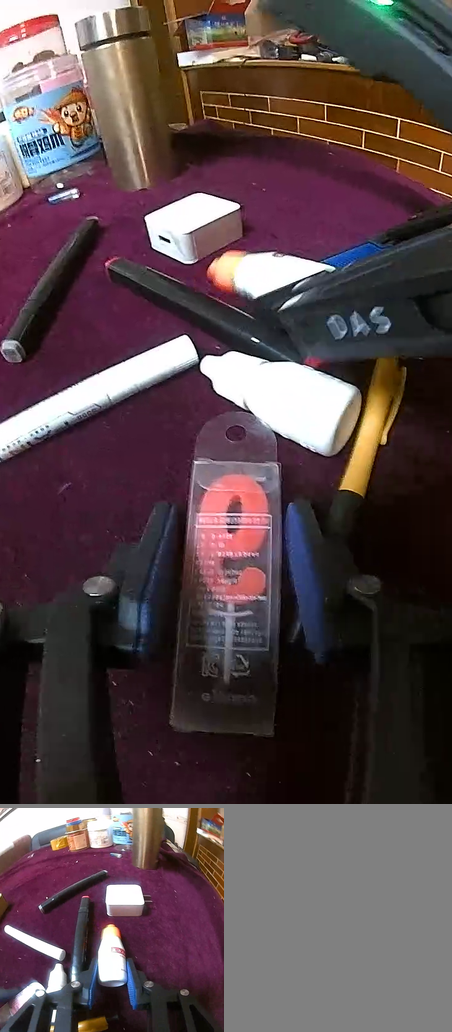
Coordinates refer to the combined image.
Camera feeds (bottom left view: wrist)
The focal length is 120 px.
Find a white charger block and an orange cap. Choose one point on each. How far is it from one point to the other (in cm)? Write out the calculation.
White charger block: at (125, 900), depth ≈ 15.1 cm
Orange cap: at (111, 931), depth ≈ 13.3 cm
Offset in the image plane ≈ 4.4 cm
Depth offset = 15.1 − 13.3 = 1.8 cm
Total distance = √(offset in the image plane² + depth offset²) = √(4.4² + 1.8²) = 4.8 cm
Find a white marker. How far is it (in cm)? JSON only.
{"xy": [34, 942], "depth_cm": 13.5}
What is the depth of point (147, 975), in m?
0.119
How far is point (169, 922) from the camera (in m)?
0.156
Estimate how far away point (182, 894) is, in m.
0.187
